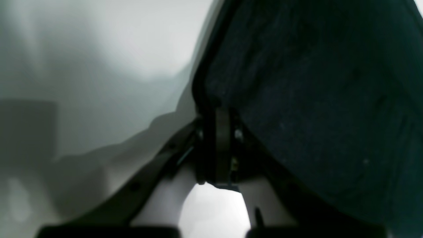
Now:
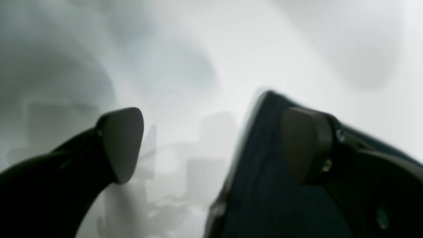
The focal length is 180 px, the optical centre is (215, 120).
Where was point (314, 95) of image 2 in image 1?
out of view
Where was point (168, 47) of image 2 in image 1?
out of view
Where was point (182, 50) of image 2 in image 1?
out of view
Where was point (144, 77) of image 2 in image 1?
out of view
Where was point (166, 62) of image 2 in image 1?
out of view
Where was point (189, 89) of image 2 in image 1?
out of view
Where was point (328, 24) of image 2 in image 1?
out of view
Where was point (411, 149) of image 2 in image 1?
out of view
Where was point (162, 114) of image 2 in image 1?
out of view
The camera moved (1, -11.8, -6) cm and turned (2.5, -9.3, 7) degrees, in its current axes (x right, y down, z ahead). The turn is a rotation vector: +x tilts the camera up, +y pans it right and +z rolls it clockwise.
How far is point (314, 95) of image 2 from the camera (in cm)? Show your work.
In image 1: out of view, so can't triangulate
Estimated depth ≈ 17.7 cm
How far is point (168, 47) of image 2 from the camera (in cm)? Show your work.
In image 1: out of view, so can't triangulate
Estimated depth ≈ 16.3 cm
